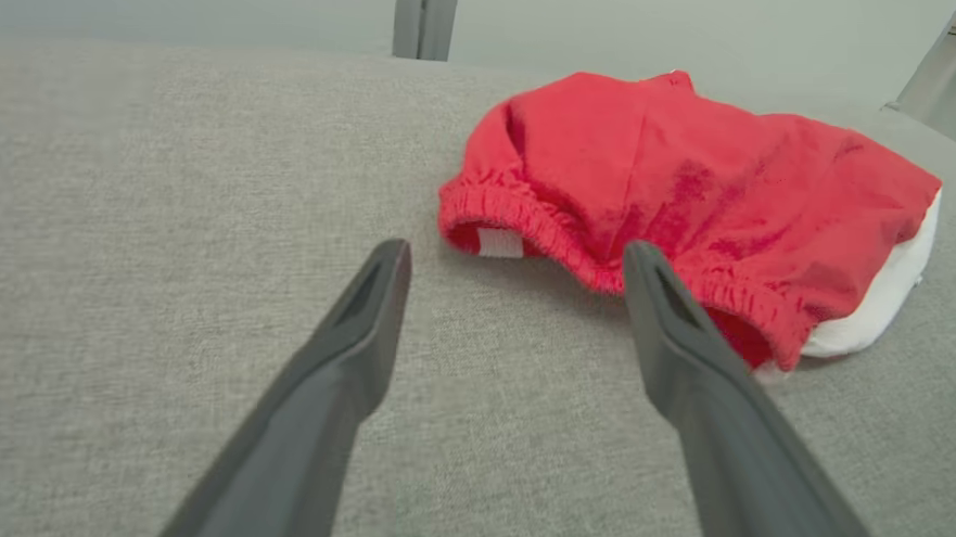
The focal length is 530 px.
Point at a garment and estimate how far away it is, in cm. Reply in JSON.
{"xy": [684, 192], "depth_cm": 21.7}
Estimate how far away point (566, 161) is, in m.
0.22
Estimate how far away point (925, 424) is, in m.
0.22
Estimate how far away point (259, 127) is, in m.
0.27
